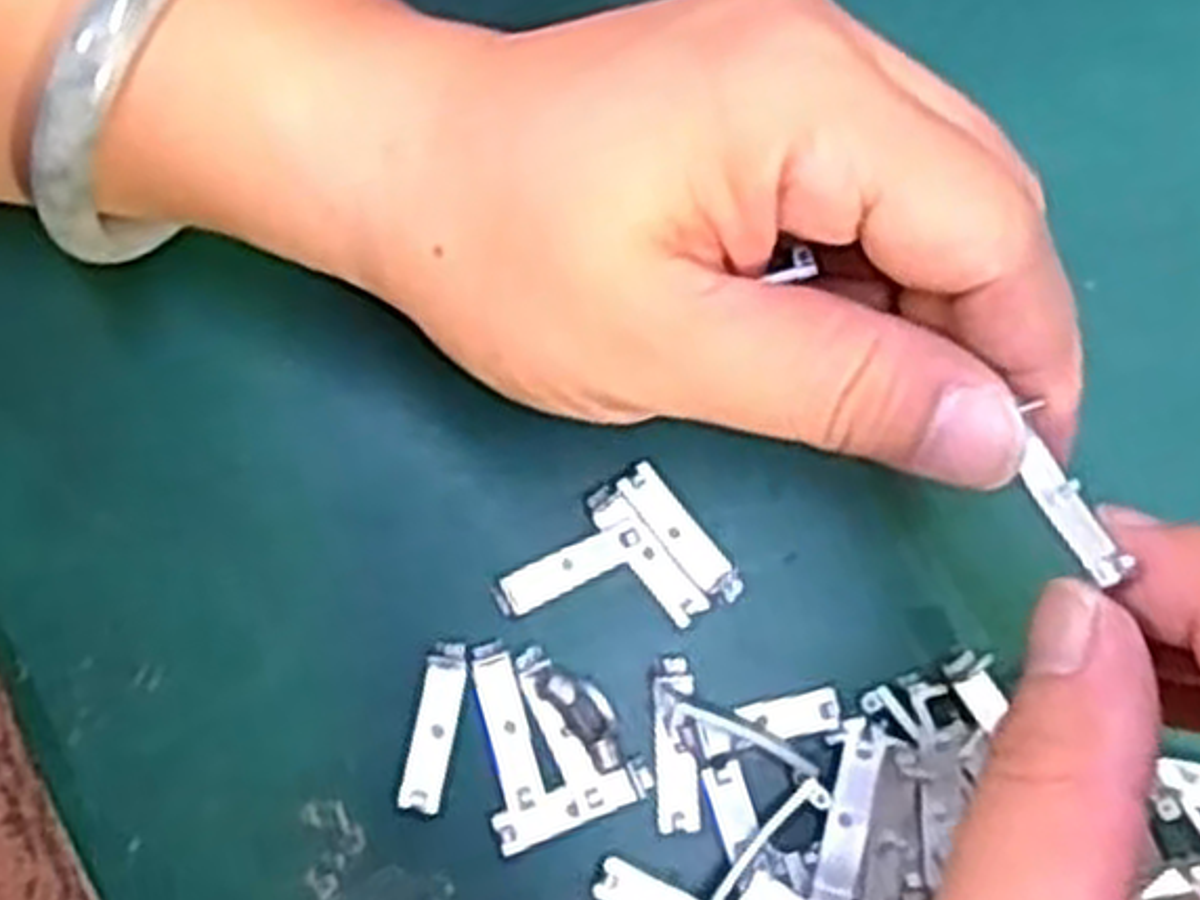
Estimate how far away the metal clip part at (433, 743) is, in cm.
27.5
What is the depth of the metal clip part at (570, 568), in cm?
28.1
